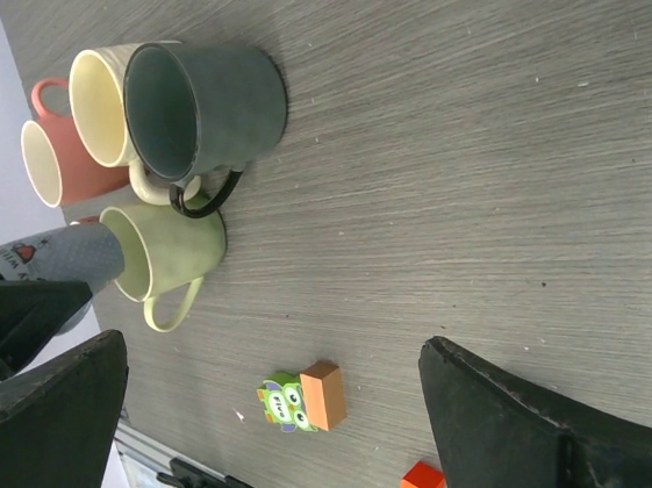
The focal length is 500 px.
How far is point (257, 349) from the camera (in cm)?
50.0
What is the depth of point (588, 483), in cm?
6.9
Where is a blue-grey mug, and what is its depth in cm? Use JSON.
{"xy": [203, 92], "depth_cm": 31.1}
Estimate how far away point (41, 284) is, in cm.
34.1
